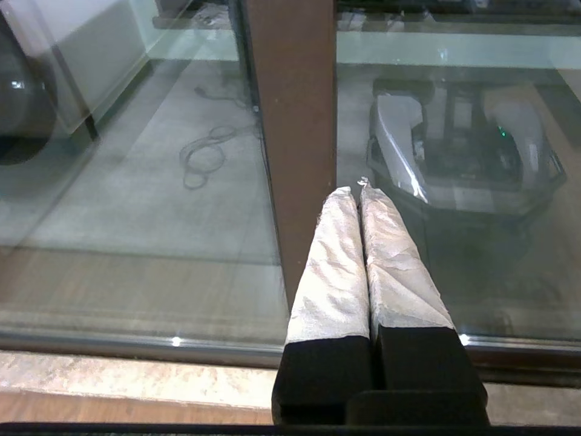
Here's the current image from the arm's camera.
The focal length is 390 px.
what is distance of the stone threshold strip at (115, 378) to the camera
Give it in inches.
41.4 in
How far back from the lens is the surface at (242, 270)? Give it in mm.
760 mm
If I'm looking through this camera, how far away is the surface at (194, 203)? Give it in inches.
25.1 in
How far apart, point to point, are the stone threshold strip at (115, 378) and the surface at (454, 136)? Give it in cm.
101.2 cm
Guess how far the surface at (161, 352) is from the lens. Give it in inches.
40.8 in
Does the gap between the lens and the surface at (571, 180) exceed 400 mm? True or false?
true
